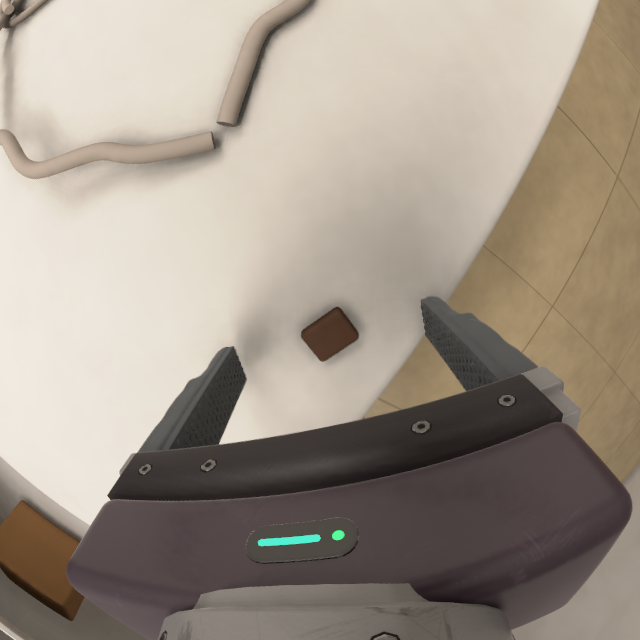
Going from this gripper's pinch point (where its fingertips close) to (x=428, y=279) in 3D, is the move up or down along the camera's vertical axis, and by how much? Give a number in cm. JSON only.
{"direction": "up", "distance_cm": 3.8}

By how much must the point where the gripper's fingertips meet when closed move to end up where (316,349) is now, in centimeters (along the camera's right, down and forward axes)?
(-0.8, 0.6, 1.2)

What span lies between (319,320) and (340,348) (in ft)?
0.071

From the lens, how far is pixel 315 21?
0.454 ft

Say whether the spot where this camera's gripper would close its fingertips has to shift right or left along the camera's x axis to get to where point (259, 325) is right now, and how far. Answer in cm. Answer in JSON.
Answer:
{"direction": "left", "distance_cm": 4.4}

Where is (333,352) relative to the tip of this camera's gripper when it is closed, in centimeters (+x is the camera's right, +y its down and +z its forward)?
(0.3, 0.7, 1.2)

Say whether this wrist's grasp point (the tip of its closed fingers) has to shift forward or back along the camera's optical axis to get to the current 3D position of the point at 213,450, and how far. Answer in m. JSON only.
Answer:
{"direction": "back", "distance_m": 0.110}

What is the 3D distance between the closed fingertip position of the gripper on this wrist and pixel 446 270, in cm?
8.5

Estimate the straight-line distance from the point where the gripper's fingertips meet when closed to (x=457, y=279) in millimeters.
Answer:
91

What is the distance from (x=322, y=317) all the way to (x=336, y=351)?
0.023 metres

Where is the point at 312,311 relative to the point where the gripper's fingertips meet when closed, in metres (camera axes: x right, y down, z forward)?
(-0.010, -0.018, 0.015)

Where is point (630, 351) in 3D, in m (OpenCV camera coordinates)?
(1.422, 0.144, 0.986)

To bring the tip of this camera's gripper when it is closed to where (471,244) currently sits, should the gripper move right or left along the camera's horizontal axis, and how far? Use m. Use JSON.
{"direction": "right", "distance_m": 0.089}

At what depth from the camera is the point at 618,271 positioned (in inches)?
34.45

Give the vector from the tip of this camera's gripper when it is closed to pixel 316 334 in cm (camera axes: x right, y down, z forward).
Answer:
(-0.8, -0.4, 0.9)

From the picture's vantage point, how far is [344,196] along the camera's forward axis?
0.580 feet

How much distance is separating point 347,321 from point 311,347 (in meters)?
0.027

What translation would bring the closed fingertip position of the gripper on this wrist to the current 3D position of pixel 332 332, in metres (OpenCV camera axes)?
(0.002, -0.005, 0.008)

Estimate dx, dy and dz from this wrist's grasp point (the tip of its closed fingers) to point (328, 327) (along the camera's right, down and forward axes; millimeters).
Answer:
(-1, -8, 7)

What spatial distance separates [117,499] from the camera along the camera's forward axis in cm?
6.1
